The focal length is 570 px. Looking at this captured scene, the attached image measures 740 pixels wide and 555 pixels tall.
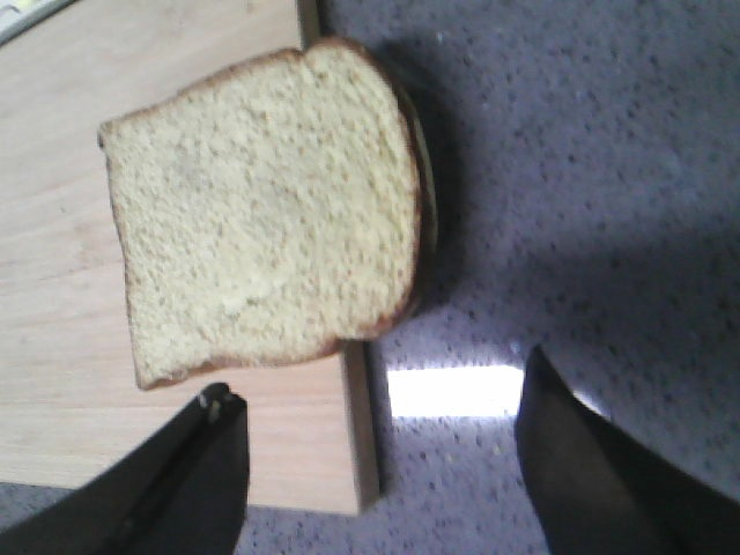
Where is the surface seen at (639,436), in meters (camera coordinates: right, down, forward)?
(0.085, 0.054, 0.179)

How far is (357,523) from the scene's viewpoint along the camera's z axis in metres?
0.228

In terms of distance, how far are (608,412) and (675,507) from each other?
124mm

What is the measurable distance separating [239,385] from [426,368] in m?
0.081

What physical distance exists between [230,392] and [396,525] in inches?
5.56

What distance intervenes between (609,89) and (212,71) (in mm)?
161

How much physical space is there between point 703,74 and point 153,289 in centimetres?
21.3

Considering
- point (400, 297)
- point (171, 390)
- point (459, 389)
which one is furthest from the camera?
point (171, 390)

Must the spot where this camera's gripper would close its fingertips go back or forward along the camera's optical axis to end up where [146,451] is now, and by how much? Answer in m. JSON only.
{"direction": "back", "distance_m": 0.030}

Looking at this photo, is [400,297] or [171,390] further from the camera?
[171,390]

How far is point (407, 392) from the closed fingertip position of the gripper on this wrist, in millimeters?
104

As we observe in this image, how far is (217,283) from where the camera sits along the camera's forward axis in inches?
8.75

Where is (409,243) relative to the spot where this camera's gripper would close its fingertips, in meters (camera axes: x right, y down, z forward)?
(0.011, -0.039, 0.067)

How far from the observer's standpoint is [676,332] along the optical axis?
175 mm

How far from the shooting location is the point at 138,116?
24.4 centimetres

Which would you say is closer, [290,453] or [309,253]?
[309,253]

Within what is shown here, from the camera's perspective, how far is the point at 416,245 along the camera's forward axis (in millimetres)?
183

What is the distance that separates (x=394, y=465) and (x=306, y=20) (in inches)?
7.03

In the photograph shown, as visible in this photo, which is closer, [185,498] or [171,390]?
[185,498]

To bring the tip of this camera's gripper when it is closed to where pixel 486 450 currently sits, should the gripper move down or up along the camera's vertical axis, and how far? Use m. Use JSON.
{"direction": "down", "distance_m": 0.034}

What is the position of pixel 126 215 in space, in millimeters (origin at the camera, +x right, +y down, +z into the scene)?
(-104, -21, 248)

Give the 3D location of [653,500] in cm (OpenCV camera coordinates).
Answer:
(3.5, 2.9, 7.0)

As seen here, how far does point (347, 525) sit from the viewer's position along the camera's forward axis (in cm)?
23.1

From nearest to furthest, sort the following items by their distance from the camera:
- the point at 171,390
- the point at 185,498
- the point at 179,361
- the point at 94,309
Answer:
the point at 185,498, the point at 179,361, the point at 171,390, the point at 94,309

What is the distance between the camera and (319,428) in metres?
0.219

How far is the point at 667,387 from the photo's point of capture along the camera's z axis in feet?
0.577

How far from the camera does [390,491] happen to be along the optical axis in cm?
22.1
